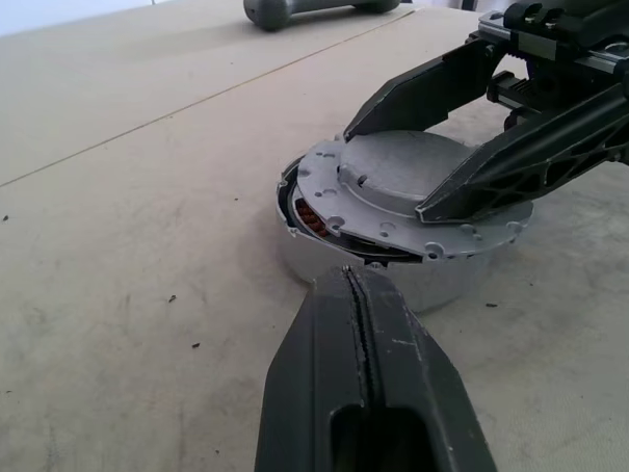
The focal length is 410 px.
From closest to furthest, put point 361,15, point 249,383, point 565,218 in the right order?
1. point 249,383
2. point 565,218
3. point 361,15

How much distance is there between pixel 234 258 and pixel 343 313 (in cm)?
12.0

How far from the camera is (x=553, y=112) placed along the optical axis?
0.436 ft

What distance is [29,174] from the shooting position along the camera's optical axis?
249 millimetres

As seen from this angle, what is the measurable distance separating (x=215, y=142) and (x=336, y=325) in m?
0.23

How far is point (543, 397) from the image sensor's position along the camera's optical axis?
13.1cm

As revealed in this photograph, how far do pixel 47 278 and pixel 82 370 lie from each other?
59 mm

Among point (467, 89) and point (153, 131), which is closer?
point (467, 89)

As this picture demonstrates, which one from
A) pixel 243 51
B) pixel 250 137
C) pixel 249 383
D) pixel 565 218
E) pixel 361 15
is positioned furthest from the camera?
pixel 361 15

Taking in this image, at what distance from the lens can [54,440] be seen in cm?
12.1

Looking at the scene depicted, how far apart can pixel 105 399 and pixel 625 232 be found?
238 mm

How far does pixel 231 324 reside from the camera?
0.15 m

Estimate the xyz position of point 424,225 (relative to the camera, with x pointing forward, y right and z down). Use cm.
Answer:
(14.5, 3.9, -0.4)

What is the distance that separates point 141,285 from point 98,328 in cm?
2.5

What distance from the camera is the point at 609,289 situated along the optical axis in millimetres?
170

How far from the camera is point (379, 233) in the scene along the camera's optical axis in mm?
142

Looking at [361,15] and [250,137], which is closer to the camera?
[250,137]

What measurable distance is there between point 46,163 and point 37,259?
0.328 ft

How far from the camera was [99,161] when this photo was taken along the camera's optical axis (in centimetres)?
25.5

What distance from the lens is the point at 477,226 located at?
14.4 cm

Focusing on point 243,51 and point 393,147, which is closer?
point 393,147

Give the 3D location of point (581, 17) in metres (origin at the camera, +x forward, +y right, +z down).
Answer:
(0.136, 0.088, -0.073)

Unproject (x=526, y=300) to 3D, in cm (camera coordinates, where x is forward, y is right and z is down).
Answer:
(16.3, 8.5, 2.6)
